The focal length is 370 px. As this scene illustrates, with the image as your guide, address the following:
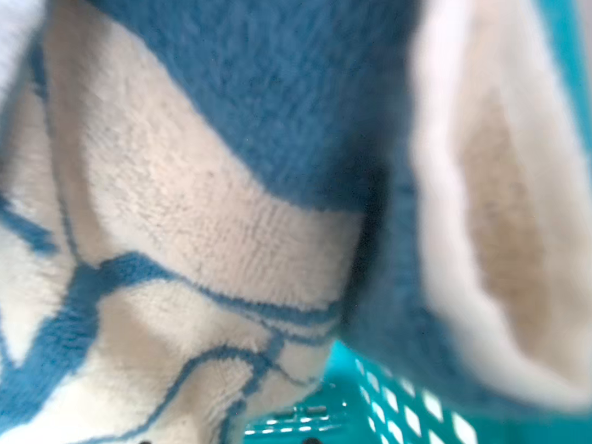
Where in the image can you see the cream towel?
[165,219]

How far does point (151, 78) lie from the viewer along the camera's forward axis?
2.58 inches

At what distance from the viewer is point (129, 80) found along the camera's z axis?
0.217 feet

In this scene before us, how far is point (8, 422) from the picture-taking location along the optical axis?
84 millimetres

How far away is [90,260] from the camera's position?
78 millimetres

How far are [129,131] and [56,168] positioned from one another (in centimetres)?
1.9

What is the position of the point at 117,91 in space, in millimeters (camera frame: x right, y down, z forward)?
(-34, -23, 67)

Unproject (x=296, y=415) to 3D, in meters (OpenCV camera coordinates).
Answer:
(-0.001, 0.081, 0.165)

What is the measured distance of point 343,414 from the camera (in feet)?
0.531

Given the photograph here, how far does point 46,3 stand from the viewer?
62 mm

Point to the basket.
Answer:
(563,442)

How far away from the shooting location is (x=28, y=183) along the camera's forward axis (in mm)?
70

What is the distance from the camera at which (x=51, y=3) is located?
0.062m

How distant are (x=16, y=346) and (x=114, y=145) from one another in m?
0.056
